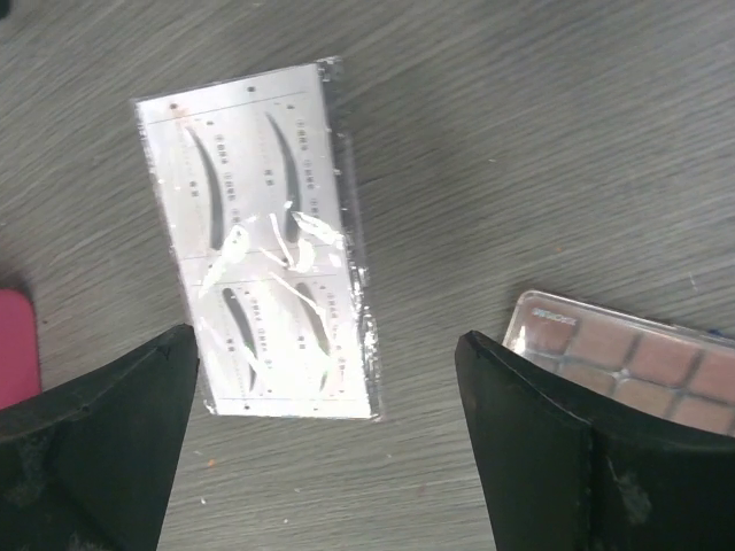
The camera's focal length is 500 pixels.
Query: 470 mm: is the longer brown palette at 681,367 farther than that from the camera?
Result: No
Query: So how far away from us is point 31,457 in this picture? Tell me briefly.
Result: Point 31,457 is at a depth of 65 mm.
Query: Along the viewing direction, how far away is the white eyebrow card at 262,235? Answer in a sentence.
Result: From the look of it, the white eyebrow card at 262,235 is 211 mm from the camera.
